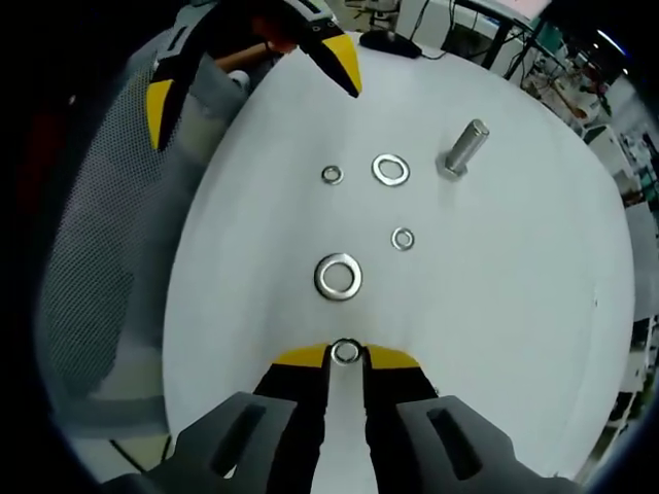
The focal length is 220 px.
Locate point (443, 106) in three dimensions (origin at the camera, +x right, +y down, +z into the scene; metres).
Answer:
(0.138, -0.190, 0.214)

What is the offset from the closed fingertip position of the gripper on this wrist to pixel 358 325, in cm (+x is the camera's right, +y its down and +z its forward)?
(1.2, -0.7, 3.0)

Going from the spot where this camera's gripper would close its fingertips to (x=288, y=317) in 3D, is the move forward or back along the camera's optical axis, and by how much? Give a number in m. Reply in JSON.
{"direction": "forward", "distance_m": 0.031}

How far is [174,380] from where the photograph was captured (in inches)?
5.47

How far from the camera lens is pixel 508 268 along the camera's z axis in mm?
165

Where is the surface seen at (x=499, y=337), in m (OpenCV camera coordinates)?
(0.151, 0.079, 0.150)

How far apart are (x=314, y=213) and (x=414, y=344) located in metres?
0.131

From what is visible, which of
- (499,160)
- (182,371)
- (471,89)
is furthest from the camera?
(471,89)

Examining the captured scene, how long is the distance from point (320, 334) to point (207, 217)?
144mm

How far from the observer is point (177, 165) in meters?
0.178

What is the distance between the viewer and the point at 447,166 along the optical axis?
176 millimetres

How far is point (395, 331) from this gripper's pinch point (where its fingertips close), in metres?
0.049

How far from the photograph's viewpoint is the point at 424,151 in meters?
0.193

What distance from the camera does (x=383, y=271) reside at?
165 millimetres

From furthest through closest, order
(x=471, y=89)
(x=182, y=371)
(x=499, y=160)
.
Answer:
(x=471, y=89) > (x=499, y=160) > (x=182, y=371)

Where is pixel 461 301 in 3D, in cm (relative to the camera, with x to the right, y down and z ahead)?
(10.4, 4.1, 15.9)

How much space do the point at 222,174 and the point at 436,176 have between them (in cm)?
20.8

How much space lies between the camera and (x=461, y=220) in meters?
0.175

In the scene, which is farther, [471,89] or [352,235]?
[471,89]

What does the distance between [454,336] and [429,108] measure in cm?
25.5

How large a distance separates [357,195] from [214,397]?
0.220 m

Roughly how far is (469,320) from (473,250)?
2.43 inches

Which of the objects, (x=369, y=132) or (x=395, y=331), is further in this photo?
(x=369, y=132)

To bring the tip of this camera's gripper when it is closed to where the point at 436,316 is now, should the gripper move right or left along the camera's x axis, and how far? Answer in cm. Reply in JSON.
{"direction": "right", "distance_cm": 7.4}

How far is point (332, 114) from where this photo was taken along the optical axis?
204 millimetres

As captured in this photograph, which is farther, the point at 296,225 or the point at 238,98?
the point at 238,98

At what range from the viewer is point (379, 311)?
6.20 inches
